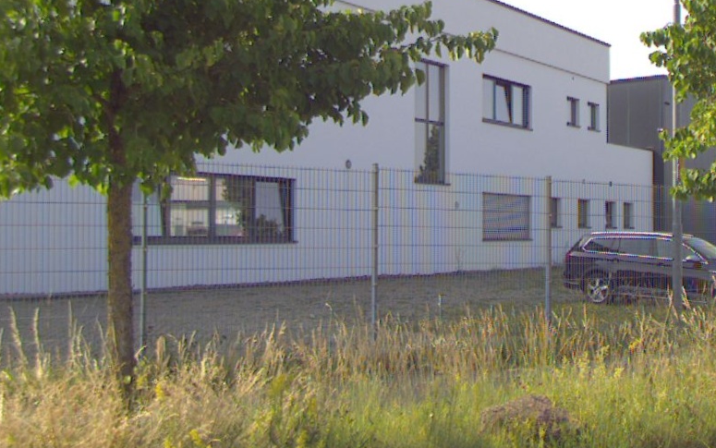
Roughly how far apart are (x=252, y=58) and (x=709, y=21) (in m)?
5.27

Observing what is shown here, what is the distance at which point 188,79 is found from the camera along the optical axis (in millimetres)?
4834

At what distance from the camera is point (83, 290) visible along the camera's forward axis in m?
18.1

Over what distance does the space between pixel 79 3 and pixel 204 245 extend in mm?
16850

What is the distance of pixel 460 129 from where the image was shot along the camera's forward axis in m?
29.6

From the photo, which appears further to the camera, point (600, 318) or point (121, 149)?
point (600, 318)

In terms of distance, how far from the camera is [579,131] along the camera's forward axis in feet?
119

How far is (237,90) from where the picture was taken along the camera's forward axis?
5387mm

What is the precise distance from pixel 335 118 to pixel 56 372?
4.12m

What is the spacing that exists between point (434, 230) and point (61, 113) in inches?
949

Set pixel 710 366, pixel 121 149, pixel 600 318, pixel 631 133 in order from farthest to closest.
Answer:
1. pixel 631 133
2. pixel 600 318
3. pixel 710 366
4. pixel 121 149

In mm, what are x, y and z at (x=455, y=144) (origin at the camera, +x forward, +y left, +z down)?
(29376, -3182, -2486)

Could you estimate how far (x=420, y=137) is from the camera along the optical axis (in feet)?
92.7

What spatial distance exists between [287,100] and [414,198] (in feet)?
74.6

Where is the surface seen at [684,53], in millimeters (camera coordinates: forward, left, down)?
(7710, -2846, -1435)

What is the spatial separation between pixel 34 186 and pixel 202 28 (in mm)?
1379

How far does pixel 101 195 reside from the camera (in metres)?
5.20

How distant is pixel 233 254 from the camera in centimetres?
2224

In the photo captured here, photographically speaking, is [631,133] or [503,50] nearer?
[503,50]

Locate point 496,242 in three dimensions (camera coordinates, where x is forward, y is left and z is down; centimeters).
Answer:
(3130, -482, 60)

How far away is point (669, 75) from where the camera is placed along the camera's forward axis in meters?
8.83

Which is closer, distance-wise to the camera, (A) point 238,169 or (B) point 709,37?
(B) point 709,37

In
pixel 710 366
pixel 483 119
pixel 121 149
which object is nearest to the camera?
pixel 121 149
